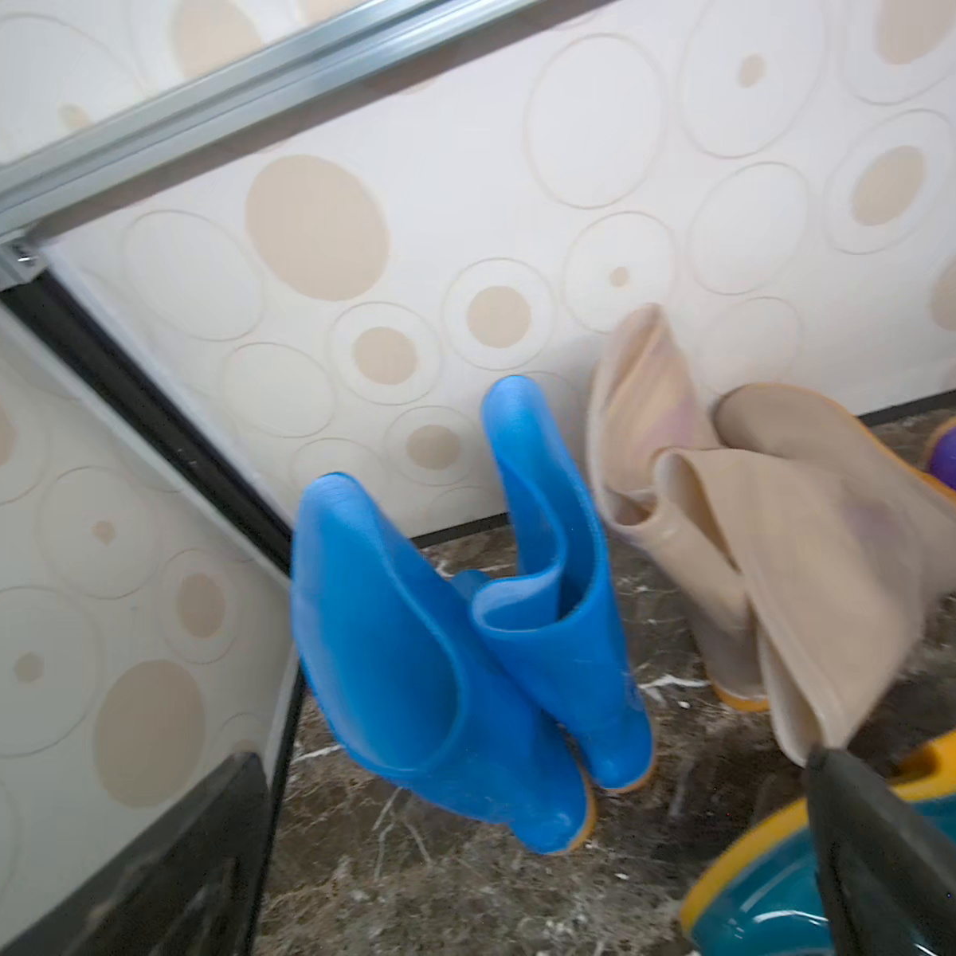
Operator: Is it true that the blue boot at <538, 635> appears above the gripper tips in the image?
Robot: yes
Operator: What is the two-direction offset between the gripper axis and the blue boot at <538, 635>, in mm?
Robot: right by 1 mm, then down by 49 mm
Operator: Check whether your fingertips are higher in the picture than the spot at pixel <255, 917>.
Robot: yes
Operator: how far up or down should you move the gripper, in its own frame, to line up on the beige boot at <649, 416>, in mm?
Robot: down by 25 mm
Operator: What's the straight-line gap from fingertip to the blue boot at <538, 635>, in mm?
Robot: 100 mm
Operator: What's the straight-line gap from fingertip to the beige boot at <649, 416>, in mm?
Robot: 246 mm
